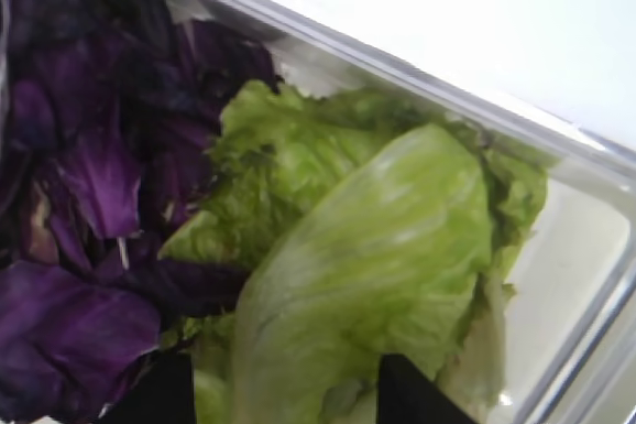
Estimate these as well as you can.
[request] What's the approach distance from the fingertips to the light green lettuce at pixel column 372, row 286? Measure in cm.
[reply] 1.0 centimeters forward.
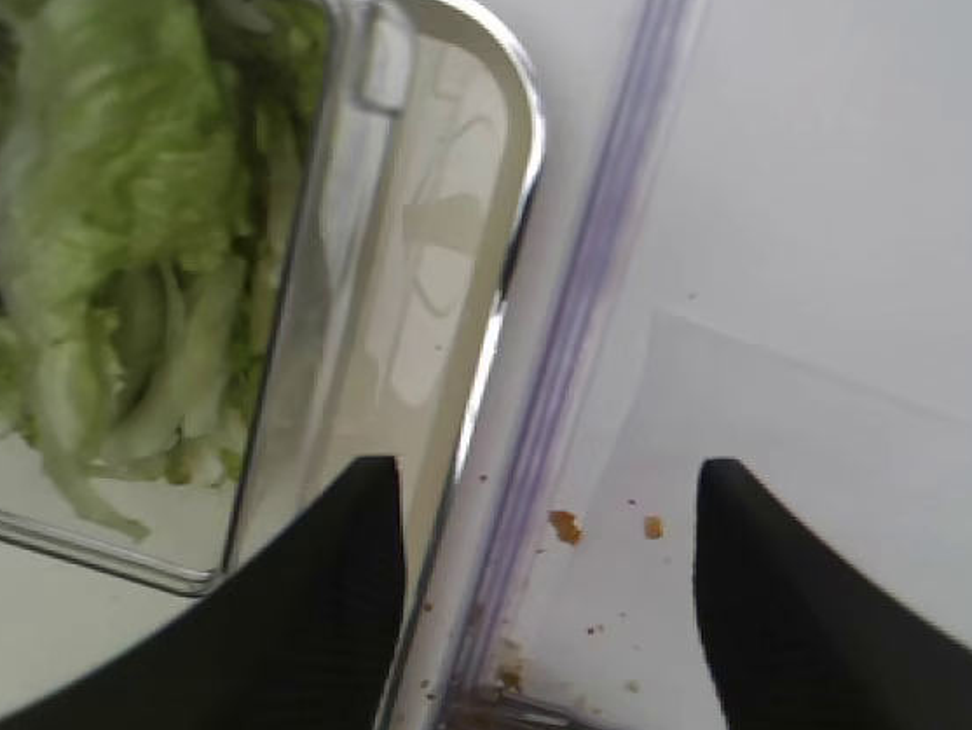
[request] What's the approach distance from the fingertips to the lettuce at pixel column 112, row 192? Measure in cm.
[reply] 7.0 centimeters forward.
